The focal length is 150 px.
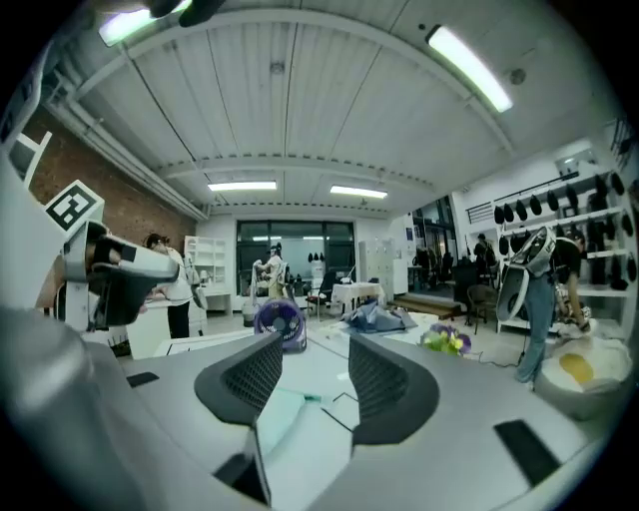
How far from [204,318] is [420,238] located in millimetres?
6678

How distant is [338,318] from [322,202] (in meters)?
2.95

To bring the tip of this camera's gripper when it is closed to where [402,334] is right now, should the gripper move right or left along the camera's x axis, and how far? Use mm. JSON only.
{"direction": "right", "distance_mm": 507}

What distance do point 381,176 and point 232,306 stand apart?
14.379 ft

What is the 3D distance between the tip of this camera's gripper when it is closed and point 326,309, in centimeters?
371.3

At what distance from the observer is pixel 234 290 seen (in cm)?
359.0

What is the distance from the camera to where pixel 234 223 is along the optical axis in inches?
146.34

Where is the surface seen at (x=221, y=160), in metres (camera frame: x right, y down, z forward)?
(-1.496, -1.591, 1.912)

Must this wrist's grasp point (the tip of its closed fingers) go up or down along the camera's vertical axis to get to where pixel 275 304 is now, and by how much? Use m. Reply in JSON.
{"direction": "down", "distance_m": 0.081}

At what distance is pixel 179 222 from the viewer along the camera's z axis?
273.3 centimetres

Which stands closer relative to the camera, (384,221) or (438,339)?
(438,339)

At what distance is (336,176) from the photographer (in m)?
2.73

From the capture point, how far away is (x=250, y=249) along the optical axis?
4026 mm

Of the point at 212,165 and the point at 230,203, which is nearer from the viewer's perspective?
the point at 212,165

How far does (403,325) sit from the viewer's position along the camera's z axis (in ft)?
2.63

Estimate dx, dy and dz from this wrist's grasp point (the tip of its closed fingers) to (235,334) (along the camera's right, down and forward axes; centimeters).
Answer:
(-33.1, 26.2, 45.0)

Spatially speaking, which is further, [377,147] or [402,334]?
[377,147]

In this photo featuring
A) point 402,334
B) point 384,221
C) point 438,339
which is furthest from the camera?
point 384,221

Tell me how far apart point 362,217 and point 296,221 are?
201.6 centimetres

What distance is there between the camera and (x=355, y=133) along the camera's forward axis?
1657 mm

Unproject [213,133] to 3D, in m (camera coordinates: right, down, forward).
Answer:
(-1.366, -1.700, 1.428)

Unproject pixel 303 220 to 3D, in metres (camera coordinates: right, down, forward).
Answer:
(-0.370, -1.196, 4.404)

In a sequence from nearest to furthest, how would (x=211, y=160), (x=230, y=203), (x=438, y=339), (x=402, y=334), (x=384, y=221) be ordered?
(x=438, y=339) < (x=402, y=334) < (x=211, y=160) < (x=230, y=203) < (x=384, y=221)

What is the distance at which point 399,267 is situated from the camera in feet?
13.02

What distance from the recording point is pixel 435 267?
4243 mm

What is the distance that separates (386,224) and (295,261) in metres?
3.11

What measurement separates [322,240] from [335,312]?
2.15 metres
